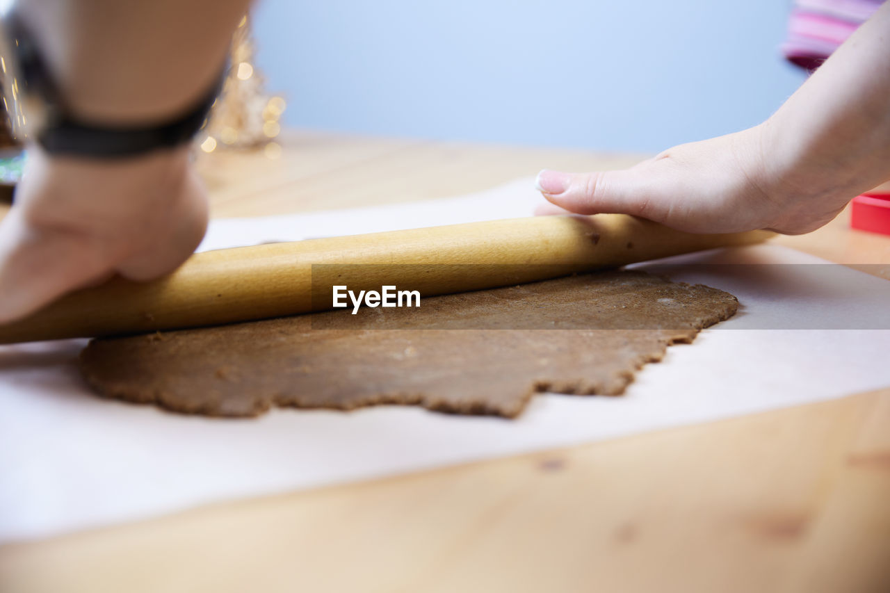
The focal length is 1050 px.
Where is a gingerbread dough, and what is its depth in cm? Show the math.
Location: (423, 352)
Endpoints: (89, 383), (734, 311)
Apparent size = √((734 - 89)² + (383 - 311)²) = 649 px
Actual size ≈ 29.0 cm
Depth = focal length × actual size / apparent size = 1050 × 29.0 / 649 = 46.9 cm
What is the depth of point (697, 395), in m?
0.443
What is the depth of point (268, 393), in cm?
43.8
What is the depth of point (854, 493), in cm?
38.9
